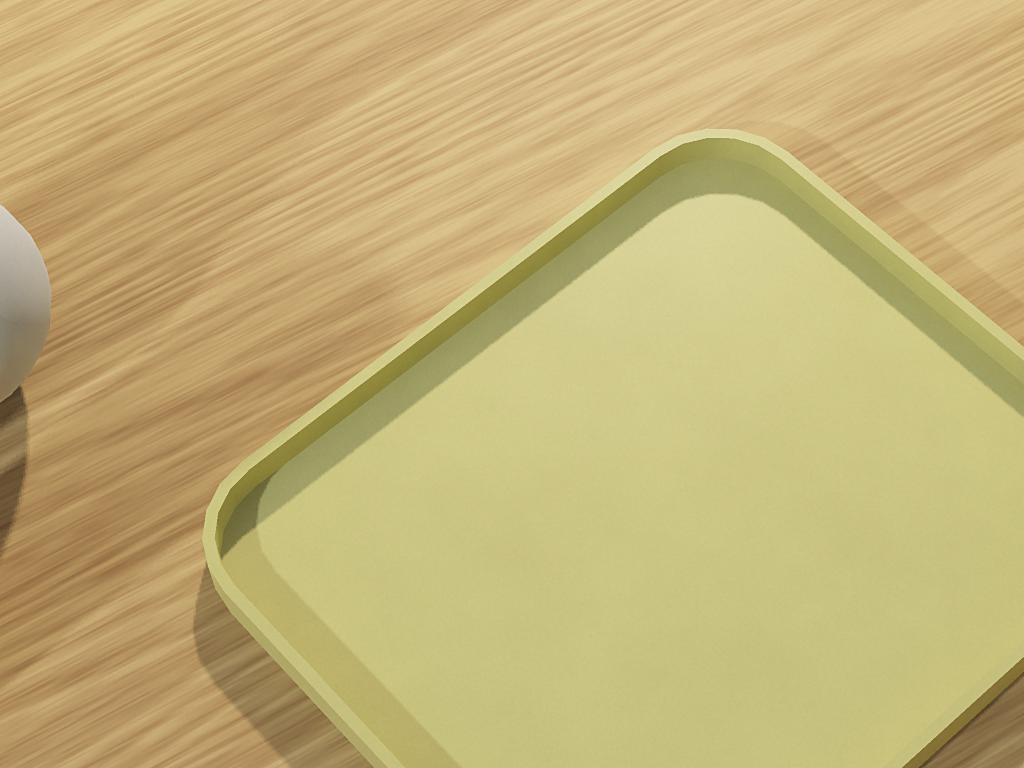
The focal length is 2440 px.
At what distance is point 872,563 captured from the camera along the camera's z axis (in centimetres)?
67.8

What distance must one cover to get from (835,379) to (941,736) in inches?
4.59

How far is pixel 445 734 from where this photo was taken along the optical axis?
0.657 meters

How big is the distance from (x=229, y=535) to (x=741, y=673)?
0.150 metres

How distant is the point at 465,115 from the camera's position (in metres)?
0.769

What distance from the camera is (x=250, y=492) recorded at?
0.699m

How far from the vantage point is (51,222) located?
755mm

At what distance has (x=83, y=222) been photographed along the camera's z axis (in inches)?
29.69

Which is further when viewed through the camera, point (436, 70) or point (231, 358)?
point (436, 70)

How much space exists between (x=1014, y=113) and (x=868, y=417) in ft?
0.402

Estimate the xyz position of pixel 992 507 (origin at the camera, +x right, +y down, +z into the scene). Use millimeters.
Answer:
(135, 35, 686)

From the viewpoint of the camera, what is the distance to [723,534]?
2.247 feet

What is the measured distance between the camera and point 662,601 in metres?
0.675

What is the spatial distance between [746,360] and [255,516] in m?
0.150

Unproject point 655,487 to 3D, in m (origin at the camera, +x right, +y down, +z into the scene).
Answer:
(0.041, 0.029, 0.694)

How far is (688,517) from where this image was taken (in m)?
0.688

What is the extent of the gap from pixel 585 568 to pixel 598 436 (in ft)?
0.140

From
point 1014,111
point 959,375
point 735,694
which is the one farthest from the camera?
point 1014,111

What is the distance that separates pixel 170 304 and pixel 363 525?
0.327ft

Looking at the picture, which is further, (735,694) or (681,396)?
(681,396)

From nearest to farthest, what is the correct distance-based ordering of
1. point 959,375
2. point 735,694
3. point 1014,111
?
point 735,694, point 959,375, point 1014,111

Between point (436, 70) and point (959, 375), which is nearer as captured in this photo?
point (959, 375)

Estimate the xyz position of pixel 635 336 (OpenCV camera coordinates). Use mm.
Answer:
(36, -14, 720)
